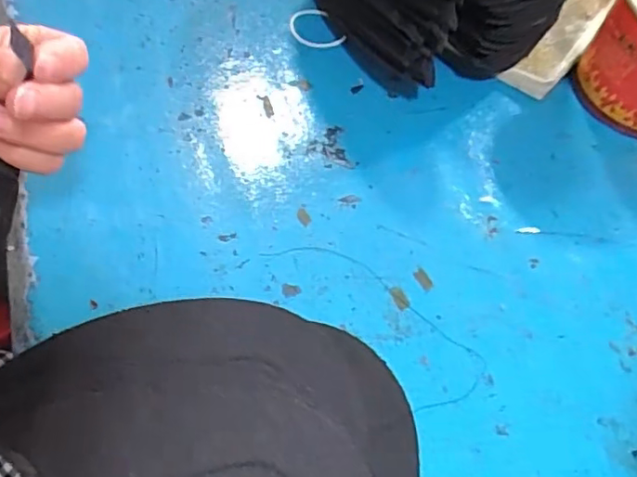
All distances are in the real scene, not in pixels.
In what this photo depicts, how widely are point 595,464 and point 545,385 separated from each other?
44mm

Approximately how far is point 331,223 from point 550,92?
21.3 cm

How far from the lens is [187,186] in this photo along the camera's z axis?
1.220ft

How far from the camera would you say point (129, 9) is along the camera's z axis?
0.44 metres

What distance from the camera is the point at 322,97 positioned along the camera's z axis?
43.0 centimetres

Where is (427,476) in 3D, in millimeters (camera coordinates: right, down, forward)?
(54, 122, 307)

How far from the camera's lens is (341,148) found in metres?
0.41

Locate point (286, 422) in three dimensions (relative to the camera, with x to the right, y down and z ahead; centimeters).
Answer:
(-1.7, 8.8, 27.4)

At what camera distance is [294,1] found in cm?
47.9

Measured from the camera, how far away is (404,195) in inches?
15.37

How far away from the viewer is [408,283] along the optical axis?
1.189 ft

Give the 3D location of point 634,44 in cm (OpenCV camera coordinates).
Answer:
(20.4, -12.9, 41.4)

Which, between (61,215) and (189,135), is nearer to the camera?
(61,215)

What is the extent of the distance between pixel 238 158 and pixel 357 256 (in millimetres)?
106

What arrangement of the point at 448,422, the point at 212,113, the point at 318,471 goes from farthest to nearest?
the point at 212,113, the point at 448,422, the point at 318,471

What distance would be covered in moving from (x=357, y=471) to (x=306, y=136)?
0.23m

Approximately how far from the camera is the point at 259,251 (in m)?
0.35

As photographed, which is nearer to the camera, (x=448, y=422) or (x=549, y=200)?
(x=448, y=422)

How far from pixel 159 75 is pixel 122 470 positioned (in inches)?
11.25

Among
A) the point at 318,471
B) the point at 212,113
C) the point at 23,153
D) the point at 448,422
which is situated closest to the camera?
the point at 23,153

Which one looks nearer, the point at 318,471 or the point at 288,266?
the point at 318,471

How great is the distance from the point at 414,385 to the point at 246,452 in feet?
0.36

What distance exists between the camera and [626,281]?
393mm
